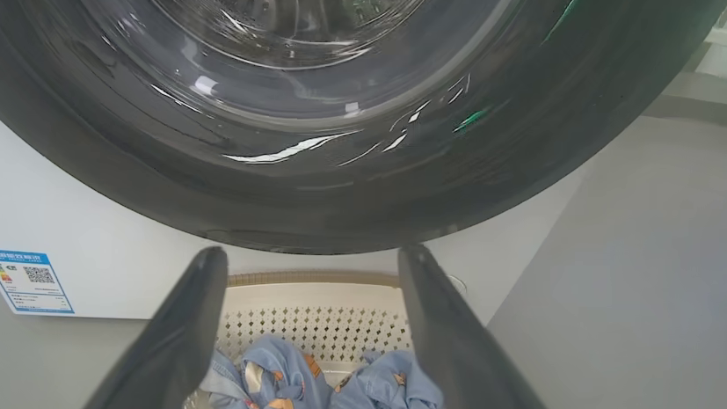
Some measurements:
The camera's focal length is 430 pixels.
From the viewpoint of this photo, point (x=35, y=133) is 11 inches away.
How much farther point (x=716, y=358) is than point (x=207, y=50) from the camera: 13 inches.
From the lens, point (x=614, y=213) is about 34 inches away.
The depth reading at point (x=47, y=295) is 17 inches.
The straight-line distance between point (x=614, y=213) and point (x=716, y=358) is 12 inches.
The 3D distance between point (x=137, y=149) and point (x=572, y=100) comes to 12 inches.
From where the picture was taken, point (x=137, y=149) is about 12 inches away.
